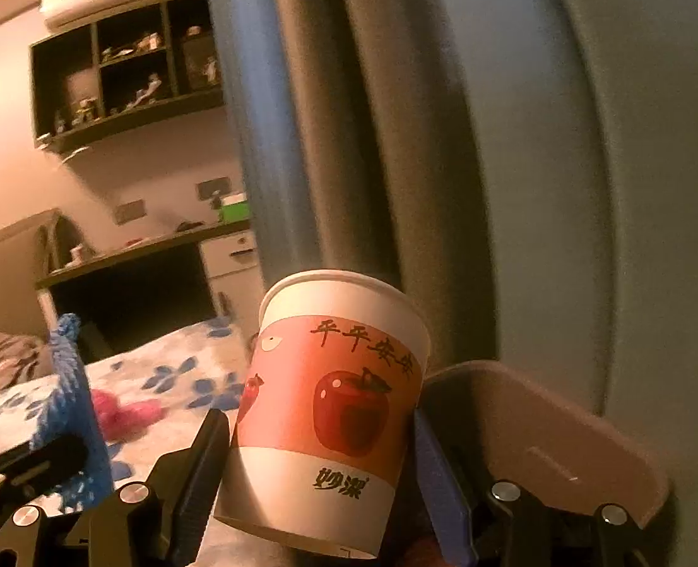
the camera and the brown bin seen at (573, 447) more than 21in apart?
no
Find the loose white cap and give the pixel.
I can't spot any loose white cap.
